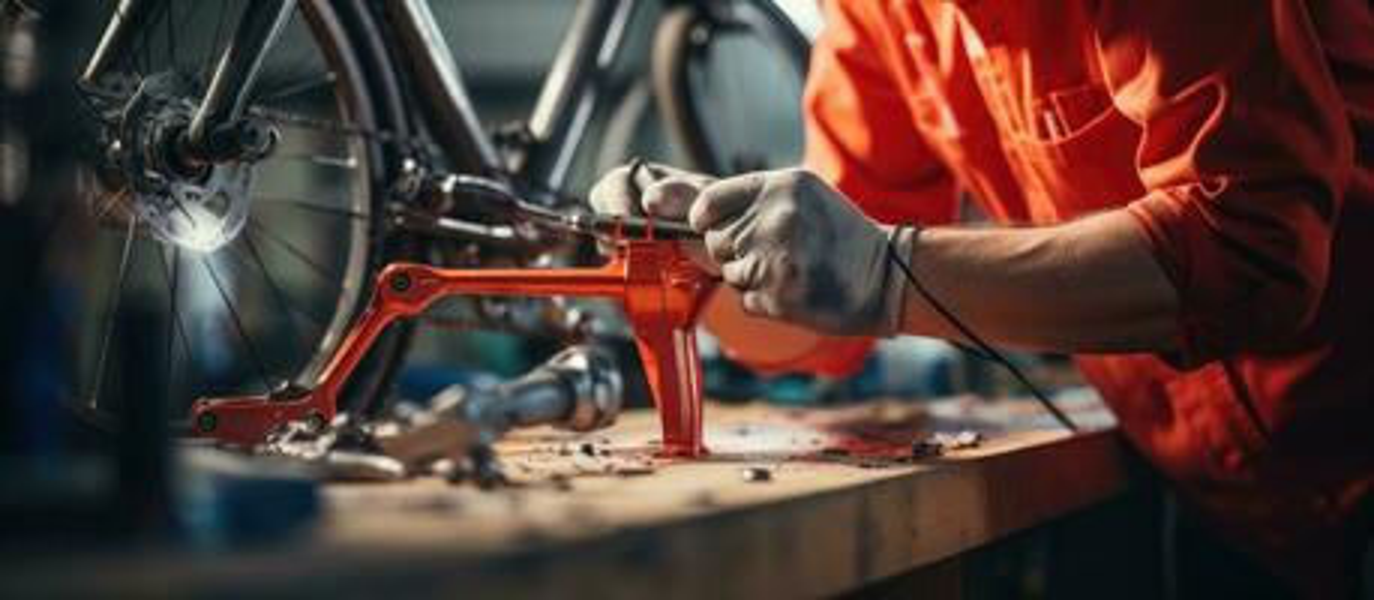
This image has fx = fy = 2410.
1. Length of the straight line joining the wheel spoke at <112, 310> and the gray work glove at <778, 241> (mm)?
565 millimetres.
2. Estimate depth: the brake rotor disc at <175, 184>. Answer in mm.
1783 millimetres.
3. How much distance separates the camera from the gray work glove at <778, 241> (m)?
1.711 metres.
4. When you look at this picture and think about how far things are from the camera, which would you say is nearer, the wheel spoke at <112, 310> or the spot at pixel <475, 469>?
The spot at pixel <475, 469>.
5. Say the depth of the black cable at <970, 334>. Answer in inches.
69.8 inches.
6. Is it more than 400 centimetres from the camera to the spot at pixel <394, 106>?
No.
